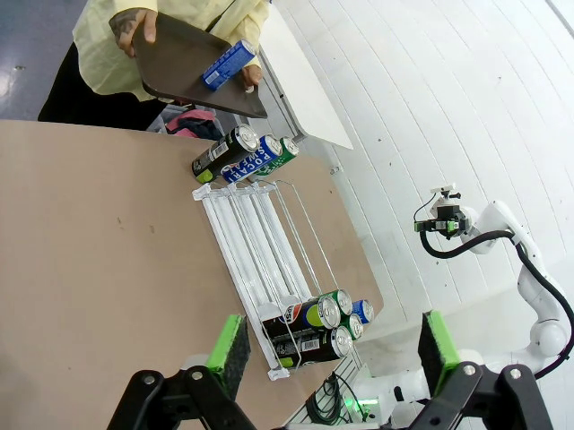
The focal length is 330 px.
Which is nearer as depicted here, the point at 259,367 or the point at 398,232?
the point at 259,367

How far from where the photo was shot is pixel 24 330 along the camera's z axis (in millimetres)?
267

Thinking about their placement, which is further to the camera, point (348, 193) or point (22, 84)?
point (348, 193)

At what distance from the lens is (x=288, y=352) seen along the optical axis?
54.3 cm

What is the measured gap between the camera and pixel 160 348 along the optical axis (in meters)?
0.407

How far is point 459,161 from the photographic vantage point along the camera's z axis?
1.801 m

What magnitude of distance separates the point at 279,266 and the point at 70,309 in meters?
0.448

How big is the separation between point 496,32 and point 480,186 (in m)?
1.048

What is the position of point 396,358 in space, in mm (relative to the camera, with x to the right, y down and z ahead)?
(787, 996, 2083)

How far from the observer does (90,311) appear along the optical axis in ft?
1.140

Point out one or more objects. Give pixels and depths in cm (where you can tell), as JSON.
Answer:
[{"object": "rack", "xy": [252, 233], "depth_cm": 66.7}, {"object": "blue can", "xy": [226, 65]}]

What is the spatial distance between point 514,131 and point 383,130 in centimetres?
87.3

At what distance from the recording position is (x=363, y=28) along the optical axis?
2.002 meters

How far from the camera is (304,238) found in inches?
33.19

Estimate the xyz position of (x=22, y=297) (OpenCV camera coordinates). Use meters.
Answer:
(-0.305, 0.091, 0.280)

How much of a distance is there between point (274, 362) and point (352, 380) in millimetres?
586

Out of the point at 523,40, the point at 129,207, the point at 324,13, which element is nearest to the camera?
the point at 129,207

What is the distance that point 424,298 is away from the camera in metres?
1.975
